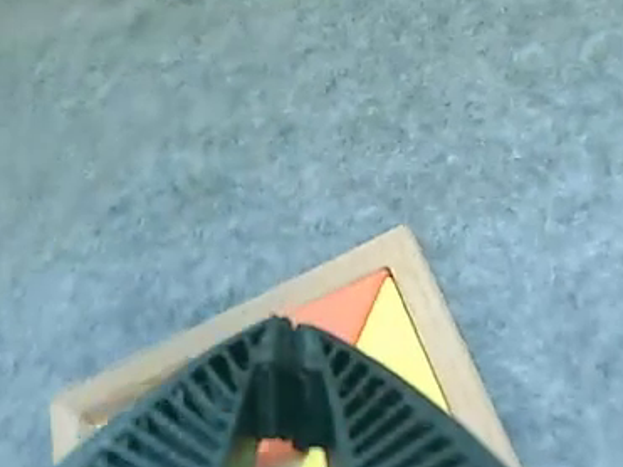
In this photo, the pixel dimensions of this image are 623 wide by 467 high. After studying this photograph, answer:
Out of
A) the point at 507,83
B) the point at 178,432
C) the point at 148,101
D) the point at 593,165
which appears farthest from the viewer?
the point at 148,101

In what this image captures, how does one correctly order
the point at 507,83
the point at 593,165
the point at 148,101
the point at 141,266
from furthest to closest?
the point at 148,101, the point at 141,266, the point at 507,83, the point at 593,165

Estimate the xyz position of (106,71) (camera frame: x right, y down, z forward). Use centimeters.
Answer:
(-8.3, -6.6, 30.9)

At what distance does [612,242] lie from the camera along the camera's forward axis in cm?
20.0

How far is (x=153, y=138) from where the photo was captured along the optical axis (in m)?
0.282

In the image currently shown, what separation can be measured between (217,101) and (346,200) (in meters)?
0.072

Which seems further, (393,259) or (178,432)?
(393,259)

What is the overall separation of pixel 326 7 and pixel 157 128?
0.078 metres

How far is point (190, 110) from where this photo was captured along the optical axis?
28.1 cm

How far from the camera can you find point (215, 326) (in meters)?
0.225

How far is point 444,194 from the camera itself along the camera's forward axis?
0.225m

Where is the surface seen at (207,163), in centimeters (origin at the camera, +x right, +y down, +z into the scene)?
(-3.6, -2.5, 26.6)

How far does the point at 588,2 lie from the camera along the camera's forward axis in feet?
0.773

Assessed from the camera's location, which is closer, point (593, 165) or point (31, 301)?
point (593, 165)

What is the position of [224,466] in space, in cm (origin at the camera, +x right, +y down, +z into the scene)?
(-1.1, 2.9, 9.6)

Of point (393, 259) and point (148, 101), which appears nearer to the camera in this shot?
point (393, 259)

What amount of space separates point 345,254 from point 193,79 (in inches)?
4.28

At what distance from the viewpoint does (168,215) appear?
26.2cm

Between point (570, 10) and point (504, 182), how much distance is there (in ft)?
0.211

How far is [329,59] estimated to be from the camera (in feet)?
0.875

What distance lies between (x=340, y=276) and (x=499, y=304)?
45mm

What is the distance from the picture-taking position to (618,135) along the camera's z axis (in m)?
0.212

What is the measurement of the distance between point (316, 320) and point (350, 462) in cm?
12.0
